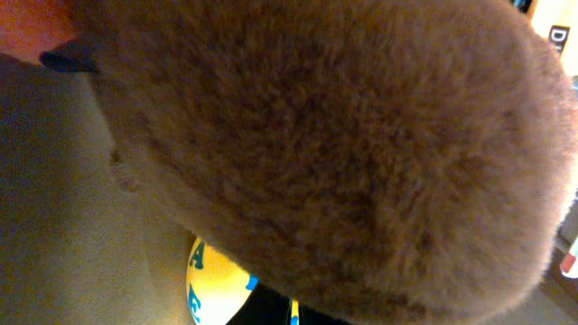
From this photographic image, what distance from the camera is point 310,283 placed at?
53 millimetres

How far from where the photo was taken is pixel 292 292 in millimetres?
55

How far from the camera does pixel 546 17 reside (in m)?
0.109

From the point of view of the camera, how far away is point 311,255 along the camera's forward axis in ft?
0.166

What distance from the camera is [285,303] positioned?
0.062m
